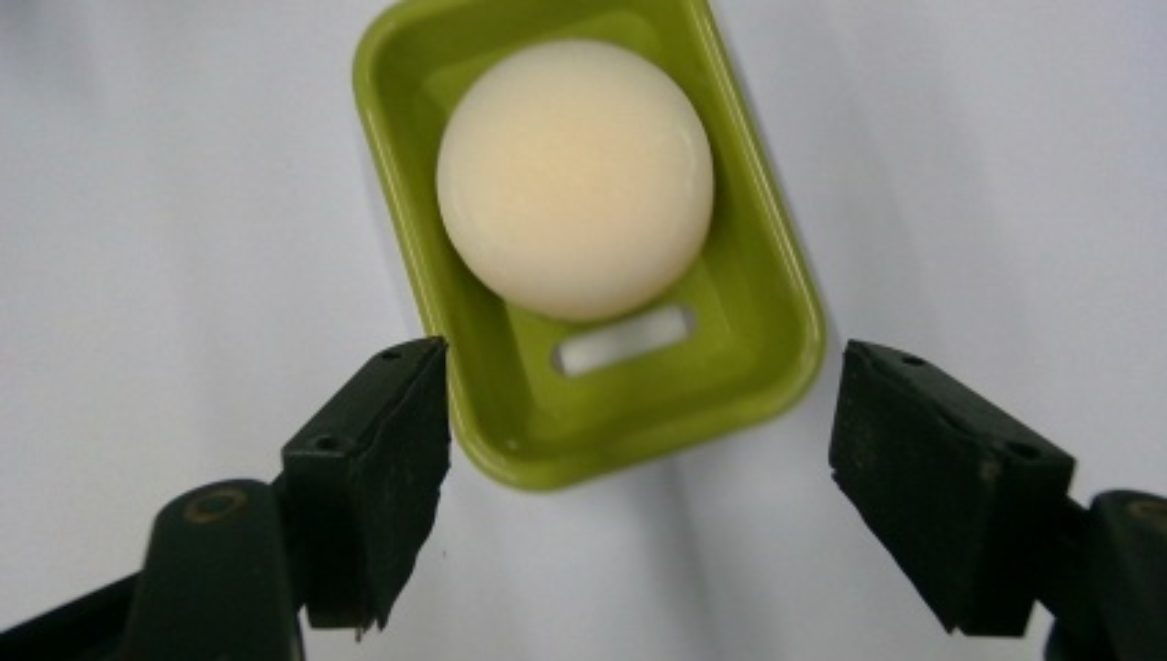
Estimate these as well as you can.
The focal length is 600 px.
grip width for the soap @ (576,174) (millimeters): 66
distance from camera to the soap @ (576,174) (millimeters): 134
